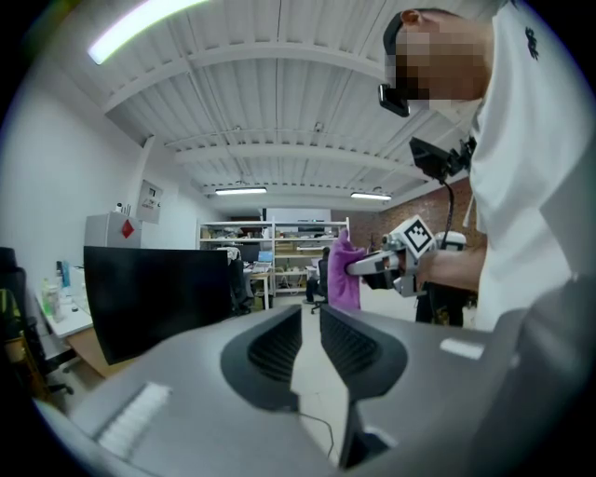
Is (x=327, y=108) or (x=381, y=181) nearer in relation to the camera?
(x=327, y=108)

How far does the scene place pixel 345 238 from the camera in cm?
26.5

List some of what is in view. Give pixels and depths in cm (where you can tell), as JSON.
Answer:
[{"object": "cloth", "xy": [342, 275], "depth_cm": 26.2}, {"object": "monitor", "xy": [157, 293]}]

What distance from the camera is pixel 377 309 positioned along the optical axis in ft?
6.950

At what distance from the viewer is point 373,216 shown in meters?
4.750

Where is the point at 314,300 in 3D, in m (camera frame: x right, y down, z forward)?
(0.229, 1.236, 2.664)

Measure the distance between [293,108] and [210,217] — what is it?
3483 millimetres

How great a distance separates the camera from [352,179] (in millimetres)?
3092

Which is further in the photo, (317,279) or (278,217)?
(278,217)

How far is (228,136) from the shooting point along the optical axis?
1655 mm

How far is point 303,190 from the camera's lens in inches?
137.60

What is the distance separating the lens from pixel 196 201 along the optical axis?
279.5 cm

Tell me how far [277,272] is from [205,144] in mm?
2797

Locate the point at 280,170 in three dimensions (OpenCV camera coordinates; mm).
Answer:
(-460, -1413, 2770)

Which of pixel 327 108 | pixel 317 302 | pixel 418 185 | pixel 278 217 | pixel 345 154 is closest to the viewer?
pixel 327 108

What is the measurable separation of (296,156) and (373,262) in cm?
225.4

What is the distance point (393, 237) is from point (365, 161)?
2.468 meters

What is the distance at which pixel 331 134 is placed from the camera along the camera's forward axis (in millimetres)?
1727
